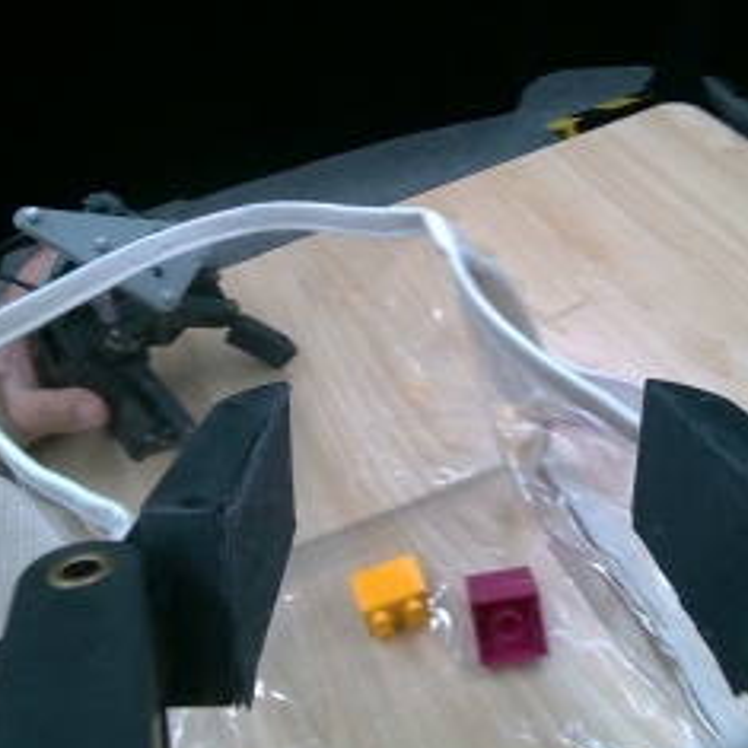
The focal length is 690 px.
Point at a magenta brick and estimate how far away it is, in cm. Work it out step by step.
Pixel: (504, 590)
Endpoints: (498, 570), (515, 661)
Span in the image = √((515 − 498)² + (661 − 570)²) = 93 px
Physical span ≈ 4.0 cm
Depth = focal length × physical span ÷ span in the image = 690 × 4.0 ÷ 93 = 29.7 cm
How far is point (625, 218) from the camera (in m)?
0.50
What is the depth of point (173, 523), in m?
0.07
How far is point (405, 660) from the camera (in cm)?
32.0
